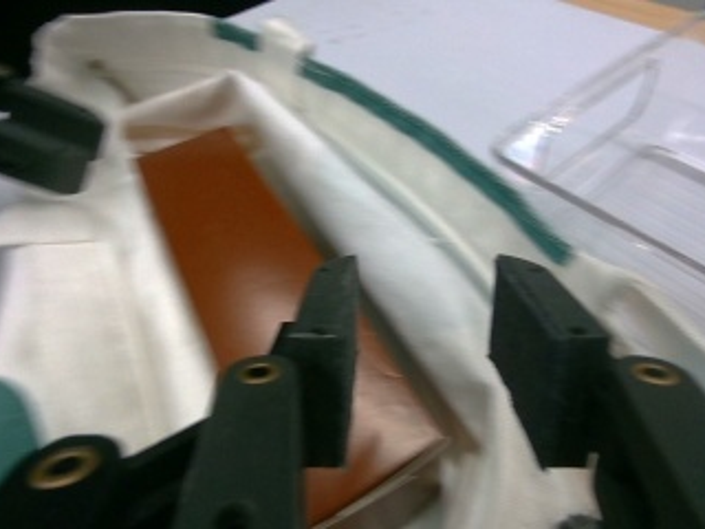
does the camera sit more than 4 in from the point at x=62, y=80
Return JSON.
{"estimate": true}
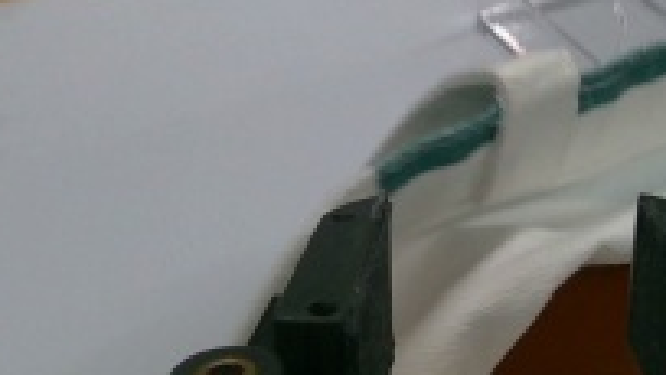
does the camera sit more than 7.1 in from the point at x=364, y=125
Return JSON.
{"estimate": true}
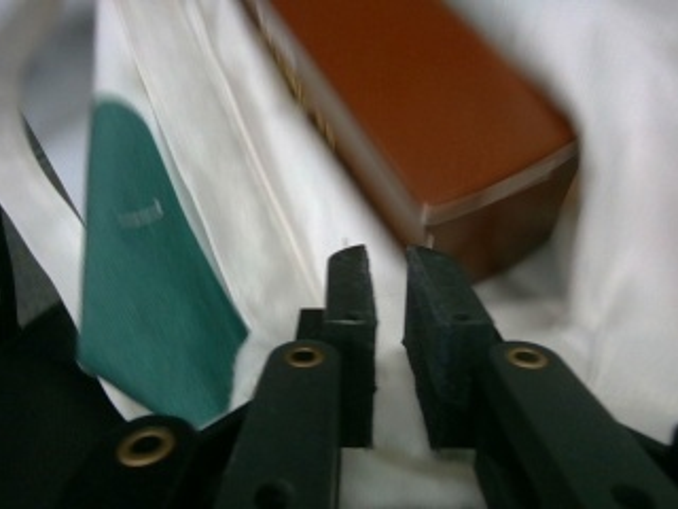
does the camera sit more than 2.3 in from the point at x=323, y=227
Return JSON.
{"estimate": true}
